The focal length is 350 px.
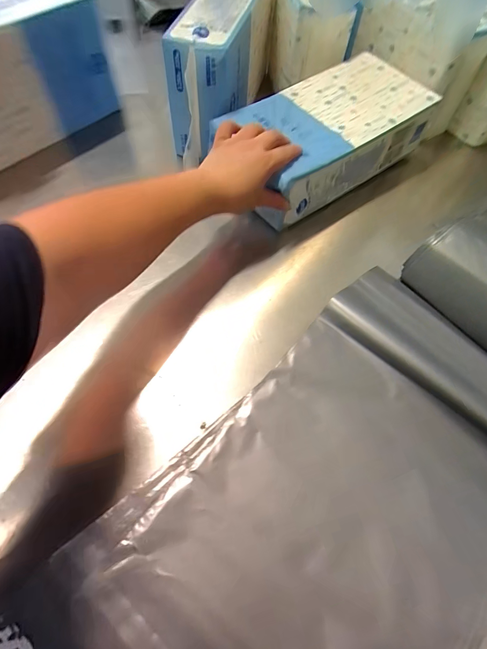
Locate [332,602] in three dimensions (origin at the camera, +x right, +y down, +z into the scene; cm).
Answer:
(7.3, 23.0, 28.5)

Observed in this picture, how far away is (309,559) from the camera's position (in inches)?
11.83

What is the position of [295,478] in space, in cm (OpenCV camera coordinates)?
(5.0, 14.8, 33.2)

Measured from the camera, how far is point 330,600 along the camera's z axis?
0.938ft

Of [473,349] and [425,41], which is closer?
[473,349]

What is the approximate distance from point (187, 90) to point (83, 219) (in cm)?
31.6

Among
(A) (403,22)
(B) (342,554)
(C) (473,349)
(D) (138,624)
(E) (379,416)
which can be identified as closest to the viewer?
(D) (138,624)

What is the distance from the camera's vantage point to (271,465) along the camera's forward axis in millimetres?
337

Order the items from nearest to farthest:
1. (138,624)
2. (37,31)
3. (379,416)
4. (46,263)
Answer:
(46,263), (138,624), (379,416), (37,31)

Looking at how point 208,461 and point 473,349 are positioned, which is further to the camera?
point 473,349

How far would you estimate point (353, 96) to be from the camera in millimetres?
523

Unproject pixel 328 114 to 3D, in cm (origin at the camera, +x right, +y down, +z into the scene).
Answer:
(12.3, -30.4, 50.0)

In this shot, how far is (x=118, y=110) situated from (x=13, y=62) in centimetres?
20.4

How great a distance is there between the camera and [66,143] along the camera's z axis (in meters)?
0.577

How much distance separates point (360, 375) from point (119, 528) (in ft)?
0.908

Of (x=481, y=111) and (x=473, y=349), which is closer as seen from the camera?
(x=473, y=349)

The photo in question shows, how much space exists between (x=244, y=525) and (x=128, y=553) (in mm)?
100

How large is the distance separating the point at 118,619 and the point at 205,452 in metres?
0.140

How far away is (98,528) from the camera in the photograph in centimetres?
30.2

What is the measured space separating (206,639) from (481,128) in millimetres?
822

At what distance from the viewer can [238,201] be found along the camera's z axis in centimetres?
40.8

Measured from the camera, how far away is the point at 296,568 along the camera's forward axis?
29.7cm

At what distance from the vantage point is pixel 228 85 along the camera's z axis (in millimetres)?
507
